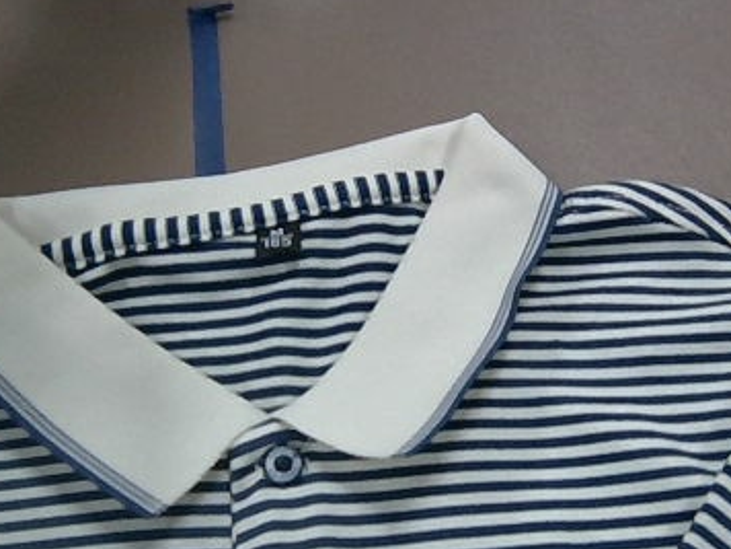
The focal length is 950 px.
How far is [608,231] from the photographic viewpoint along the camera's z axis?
29.0 cm

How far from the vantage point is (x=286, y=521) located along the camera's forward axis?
257mm

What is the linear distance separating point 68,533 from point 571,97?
0.705 feet

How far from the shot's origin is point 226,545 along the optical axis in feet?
0.853

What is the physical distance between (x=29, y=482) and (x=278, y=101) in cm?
15.3

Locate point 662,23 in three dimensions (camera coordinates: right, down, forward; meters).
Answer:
(0.109, -0.092, 0.349)

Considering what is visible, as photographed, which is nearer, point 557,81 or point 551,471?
point 551,471

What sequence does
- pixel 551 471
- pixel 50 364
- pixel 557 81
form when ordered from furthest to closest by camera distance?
pixel 557 81 → pixel 50 364 → pixel 551 471

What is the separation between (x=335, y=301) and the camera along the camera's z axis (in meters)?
0.295

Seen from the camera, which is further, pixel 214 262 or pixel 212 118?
pixel 212 118

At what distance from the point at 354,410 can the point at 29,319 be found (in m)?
0.100

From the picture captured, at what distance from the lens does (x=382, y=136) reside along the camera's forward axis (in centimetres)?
33.4

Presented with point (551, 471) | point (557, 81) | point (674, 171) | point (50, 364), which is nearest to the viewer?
point (551, 471)

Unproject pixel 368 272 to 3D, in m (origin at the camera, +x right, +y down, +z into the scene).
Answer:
(0.001, -0.001, 0.297)

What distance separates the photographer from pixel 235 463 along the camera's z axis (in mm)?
265

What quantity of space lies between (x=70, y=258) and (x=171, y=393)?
0.057m

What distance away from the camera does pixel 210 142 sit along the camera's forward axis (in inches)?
13.35

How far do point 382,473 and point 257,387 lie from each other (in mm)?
47

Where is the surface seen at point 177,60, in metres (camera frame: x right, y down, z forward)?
(-0.067, -0.077, 0.360)

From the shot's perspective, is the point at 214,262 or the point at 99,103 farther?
the point at 99,103

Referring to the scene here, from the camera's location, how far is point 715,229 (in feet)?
0.952

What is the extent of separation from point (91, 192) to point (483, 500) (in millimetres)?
158

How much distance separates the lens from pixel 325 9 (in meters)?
0.367
